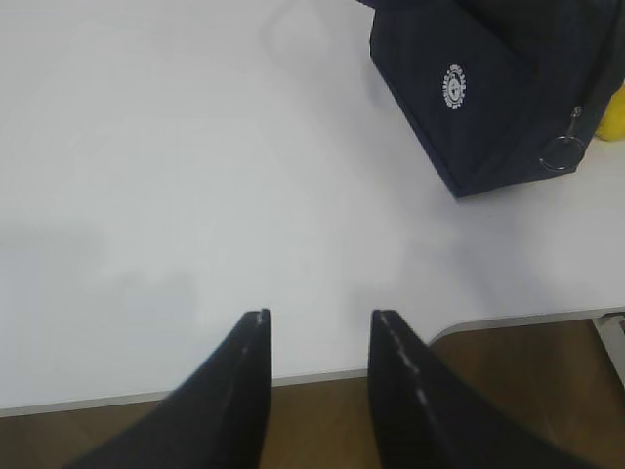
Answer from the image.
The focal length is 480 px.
1. Depth to the bag located at (498, 98), please. Use cm. Reply in plain English.
The depth at the bag located at (498, 98) is 32.0 centimeters.
2. How far is the surface at (165, 215) from where the picture was taken (cm)? Reply in plain English.
Relative to the camera, the surface at (165, 215) sits at a depth of 38.1 centimeters.
3. Depth estimate for the small round white logo located at (451, 87), please. Use cm. Reply in plain English.
The distance between the lens and the small round white logo located at (451, 87) is 36.1 centimeters.
4. Depth estimate for the surface at (348, 76), please. Use cm. Reply in plain English.
From where the picture was taken, the surface at (348, 76) is about 48.6 centimeters away.
5. Let me know the depth of the surface at (33, 448). Use cm. Reply in plain English.
From where the picture was taken, the surface at (33, 448) is about 29.3 centimeters away.
6. How far off is the small round white logo located at (451, 87) from the bag located at (498, 98) (cm)? Reply in plain English.
The actual distance between the bag located at (498, 98) and the small round white logo located at (451, 87) is close to 4.9 centimeters.
7. Estimate the distance from the camera to the surface at (624, 254). Use cm. Reply in plain English.
Measured from the camera, the surface at (624, 254) is 37.2 centimeters away.
